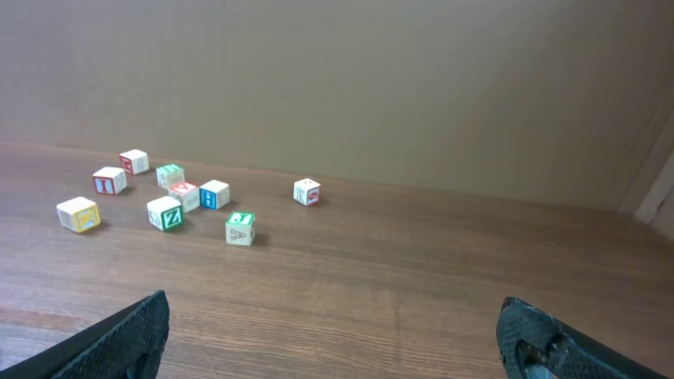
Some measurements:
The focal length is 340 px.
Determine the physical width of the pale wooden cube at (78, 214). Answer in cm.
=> ~4.6 cm
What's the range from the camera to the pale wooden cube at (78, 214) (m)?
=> ~0.404 m
